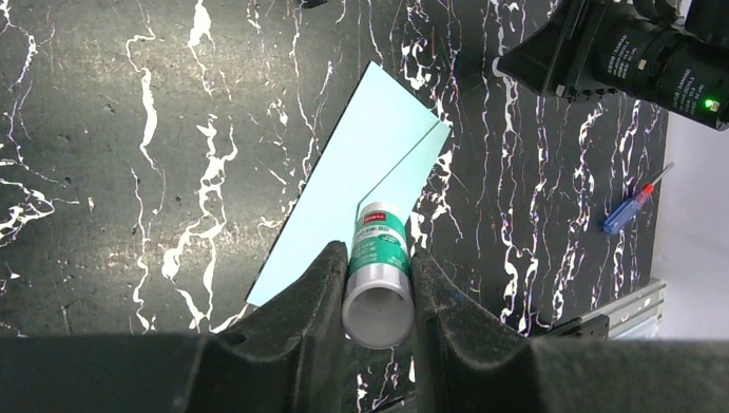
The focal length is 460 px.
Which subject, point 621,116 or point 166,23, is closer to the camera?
point 166,23

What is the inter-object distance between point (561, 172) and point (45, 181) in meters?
0.524

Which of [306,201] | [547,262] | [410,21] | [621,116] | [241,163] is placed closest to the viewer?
[241,163]

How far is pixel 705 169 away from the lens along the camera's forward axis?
69.2cm

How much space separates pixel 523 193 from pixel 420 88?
0.199 meters

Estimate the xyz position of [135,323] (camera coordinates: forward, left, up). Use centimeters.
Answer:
(31.6, 15.5, -7.9)

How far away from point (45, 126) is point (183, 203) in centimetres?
9.0

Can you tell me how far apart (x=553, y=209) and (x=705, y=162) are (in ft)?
1.100

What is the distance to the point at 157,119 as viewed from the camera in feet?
0.990

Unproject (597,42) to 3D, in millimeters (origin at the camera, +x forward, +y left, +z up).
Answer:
(348, -185, 129)

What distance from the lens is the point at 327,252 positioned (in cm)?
13.7

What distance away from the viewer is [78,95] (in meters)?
0.276

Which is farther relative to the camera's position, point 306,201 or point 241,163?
point 306,201

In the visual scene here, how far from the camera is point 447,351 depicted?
6.9 centimetres

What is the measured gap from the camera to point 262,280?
1.184 ft

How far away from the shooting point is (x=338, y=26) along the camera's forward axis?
1.182ft

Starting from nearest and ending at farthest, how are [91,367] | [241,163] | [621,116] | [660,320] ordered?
[91,367]
[241,163]
[621,116]
[660,320]

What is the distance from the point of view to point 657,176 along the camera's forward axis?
707 mm

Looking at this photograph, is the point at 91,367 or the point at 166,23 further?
the point at 166,23

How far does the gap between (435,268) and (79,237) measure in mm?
258

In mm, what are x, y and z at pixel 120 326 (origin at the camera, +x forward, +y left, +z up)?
(312, 162, -80)

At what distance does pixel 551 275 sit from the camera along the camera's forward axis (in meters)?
0.588

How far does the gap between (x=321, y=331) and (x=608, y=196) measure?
658 mm
